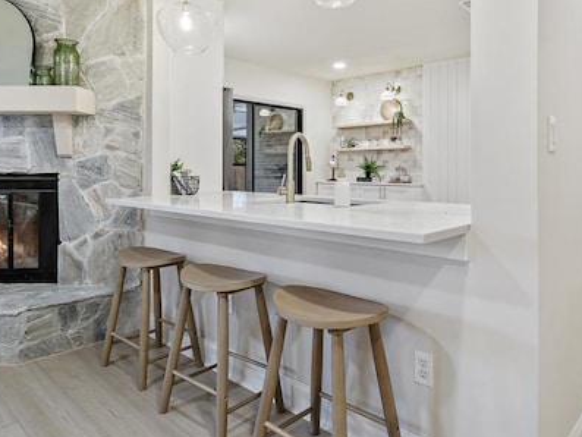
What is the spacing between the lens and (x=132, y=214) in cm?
322

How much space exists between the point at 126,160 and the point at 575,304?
8.90 feet

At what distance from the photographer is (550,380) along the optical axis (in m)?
1.54

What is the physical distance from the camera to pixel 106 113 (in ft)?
10.3

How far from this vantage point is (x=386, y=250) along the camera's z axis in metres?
1.73

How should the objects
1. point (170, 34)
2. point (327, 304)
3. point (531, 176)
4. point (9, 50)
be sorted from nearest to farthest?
1. point (531, 176)
2. point (327, 304)
3. point (170, 34)
4. point (9, 50)

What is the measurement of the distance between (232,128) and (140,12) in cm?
217

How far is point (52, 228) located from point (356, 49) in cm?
348

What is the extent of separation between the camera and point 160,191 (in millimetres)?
3151

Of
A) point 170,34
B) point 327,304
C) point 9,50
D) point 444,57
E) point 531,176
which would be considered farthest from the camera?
point 444,57

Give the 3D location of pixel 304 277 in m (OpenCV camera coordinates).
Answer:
(0.06, 0.26, 2.08)

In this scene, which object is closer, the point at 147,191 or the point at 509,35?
the point at 509,35

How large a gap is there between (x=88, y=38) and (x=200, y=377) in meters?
2.29

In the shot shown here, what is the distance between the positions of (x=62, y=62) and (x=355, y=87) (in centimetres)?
439

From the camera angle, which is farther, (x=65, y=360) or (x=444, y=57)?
(x=444, y=57)

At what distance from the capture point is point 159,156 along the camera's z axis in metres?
3.12

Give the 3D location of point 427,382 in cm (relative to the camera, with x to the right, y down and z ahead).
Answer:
(49, 58, 168)

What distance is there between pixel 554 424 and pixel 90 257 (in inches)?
110

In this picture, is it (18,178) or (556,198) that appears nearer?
(556,198)

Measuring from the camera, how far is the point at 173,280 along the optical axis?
3.00 m

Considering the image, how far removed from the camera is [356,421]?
1.93 meters

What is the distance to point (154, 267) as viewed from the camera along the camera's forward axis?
8.23ft

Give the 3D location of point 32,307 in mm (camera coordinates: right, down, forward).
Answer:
(-1495, 509, 2788)
